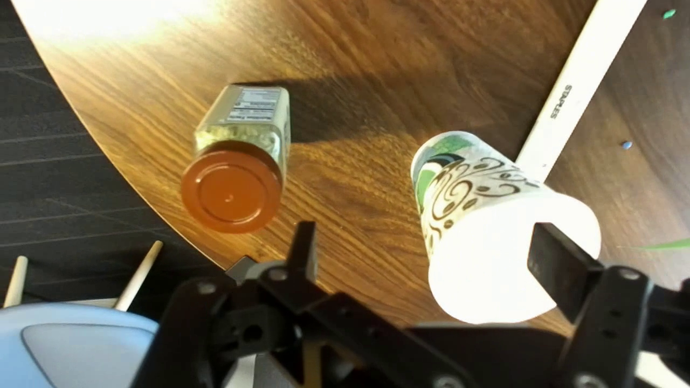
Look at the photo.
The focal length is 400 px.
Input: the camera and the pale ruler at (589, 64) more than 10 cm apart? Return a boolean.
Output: True
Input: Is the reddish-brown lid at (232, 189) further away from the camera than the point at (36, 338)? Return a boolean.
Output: False
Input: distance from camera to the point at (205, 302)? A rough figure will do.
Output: 10 cm
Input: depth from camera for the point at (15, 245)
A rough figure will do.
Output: 159 cm
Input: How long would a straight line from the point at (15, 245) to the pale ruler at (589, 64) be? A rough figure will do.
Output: 202 cm
